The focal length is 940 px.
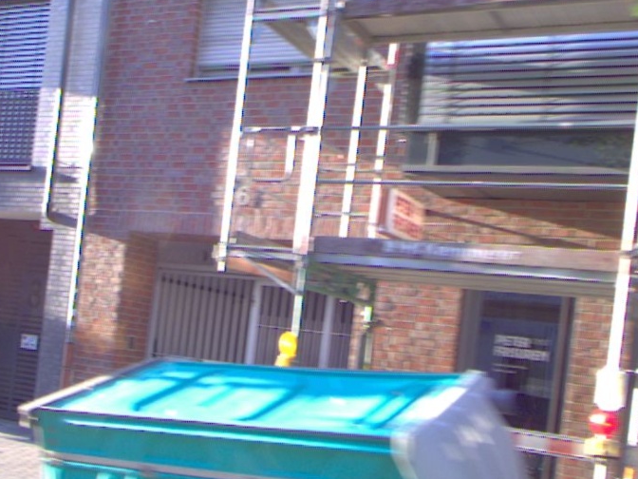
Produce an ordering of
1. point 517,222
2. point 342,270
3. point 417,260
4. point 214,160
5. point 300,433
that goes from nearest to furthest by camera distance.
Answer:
point 300,433, point 417,260, point 342,270, point 517,222, point 214,160

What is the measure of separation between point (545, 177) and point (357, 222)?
2388 millimetres

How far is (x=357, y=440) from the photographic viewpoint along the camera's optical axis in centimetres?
376

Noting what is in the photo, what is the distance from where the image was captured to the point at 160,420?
13.9 feet

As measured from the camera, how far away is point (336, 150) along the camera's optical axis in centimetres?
1025

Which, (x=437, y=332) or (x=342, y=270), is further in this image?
(x=437, y=332)

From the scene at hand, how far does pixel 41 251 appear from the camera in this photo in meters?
15.8

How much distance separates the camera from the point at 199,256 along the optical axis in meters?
13.0

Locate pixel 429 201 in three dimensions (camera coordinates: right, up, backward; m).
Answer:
(1.11, 0.35, -9.69)

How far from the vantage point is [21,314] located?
15401 millimetres

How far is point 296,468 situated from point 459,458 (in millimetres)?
677

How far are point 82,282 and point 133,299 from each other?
688 millimetres

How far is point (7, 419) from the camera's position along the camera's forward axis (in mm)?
13525

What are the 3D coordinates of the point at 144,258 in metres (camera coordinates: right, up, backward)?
(-2.18, -0.23, -11.65)

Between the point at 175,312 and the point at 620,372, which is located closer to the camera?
the point at 620,372

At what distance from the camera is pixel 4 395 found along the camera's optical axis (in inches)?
595

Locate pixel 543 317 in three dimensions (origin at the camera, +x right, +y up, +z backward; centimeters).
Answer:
(357, -122, -1514)

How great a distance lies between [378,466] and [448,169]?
5.16 m

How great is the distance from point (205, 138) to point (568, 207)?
4267 mm

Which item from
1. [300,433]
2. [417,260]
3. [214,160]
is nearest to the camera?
[300,433]

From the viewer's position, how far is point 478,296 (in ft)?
31.6

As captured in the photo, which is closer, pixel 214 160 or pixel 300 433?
pixel 300 433

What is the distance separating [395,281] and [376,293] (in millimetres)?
352
